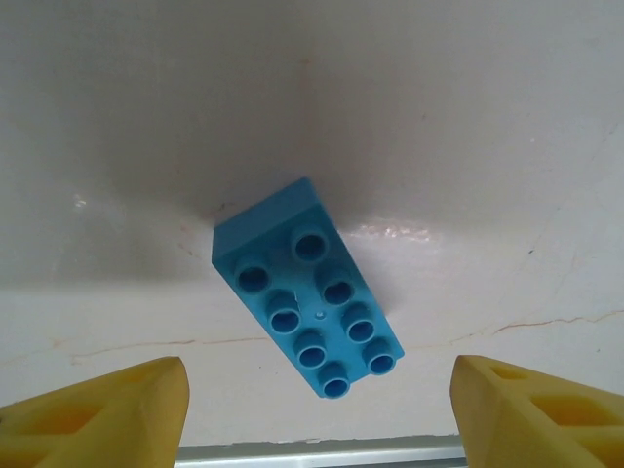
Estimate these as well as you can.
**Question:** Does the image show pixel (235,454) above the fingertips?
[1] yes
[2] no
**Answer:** 2

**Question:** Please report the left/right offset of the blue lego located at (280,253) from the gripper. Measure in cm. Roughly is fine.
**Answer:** Left 1 centimetre.

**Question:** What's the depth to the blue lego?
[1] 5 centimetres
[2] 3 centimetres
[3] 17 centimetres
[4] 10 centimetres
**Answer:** 4

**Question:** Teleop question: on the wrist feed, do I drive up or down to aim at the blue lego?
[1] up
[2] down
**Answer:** 1

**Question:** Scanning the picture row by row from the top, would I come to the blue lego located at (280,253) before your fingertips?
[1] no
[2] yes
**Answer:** 2

